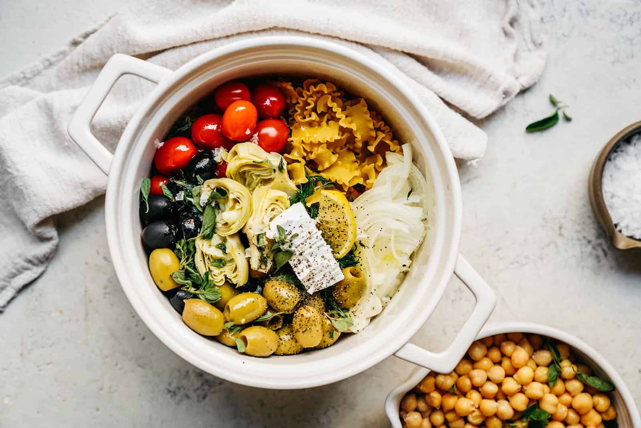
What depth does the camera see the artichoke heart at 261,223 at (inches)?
20.6 in

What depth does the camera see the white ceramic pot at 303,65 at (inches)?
21.0 in

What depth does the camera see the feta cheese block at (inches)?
20.7 in

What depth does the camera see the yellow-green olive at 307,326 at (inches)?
20.6 in

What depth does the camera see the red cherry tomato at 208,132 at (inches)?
21.4 in

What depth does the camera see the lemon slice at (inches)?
21.1 in

